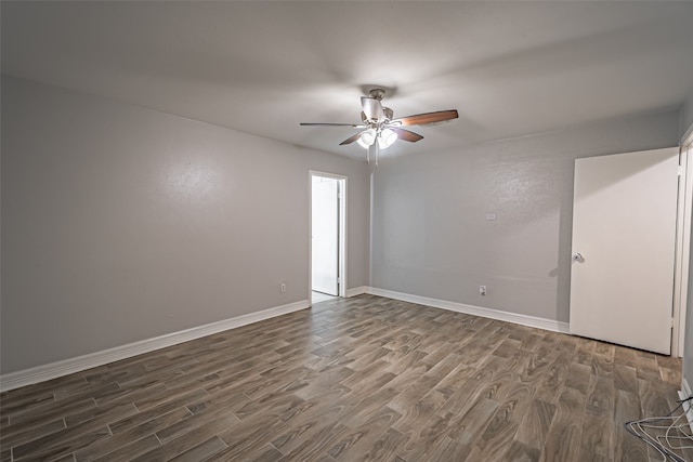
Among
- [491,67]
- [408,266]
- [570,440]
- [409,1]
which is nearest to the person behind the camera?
[409,1]

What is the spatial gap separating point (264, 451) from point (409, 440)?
86 centimetres

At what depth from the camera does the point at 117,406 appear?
7.11 feet

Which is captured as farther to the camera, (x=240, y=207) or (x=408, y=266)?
(x=408, y=266)

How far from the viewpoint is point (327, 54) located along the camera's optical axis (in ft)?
6.62

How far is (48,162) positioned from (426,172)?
4422mm

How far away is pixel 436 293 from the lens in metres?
4.75

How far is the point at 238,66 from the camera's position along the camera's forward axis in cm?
219

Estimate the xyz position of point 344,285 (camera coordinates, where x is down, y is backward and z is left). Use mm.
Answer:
(944, -5250, 28)

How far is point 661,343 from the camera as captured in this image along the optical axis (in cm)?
303

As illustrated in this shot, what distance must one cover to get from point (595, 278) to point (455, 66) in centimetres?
289

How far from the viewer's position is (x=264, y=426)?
196 cm

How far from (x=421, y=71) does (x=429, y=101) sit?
0.56 meters

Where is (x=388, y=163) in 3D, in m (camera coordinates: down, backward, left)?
(-1.18, -5.30, -0.73)

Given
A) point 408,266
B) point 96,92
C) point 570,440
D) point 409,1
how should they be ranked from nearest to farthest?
point 409,1 < point 570,440 < point 96,92 < point 408,266

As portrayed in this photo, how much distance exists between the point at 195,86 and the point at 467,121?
2.73 m

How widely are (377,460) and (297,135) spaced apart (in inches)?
136

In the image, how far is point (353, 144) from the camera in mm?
4285

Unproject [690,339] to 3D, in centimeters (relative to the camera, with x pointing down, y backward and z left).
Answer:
(75, -208, -237)

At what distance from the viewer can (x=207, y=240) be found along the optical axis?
138 inches

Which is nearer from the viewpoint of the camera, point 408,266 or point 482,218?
point 482,218

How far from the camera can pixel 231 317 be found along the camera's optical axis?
373 centimetres

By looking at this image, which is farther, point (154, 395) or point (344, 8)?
point (154, 395)
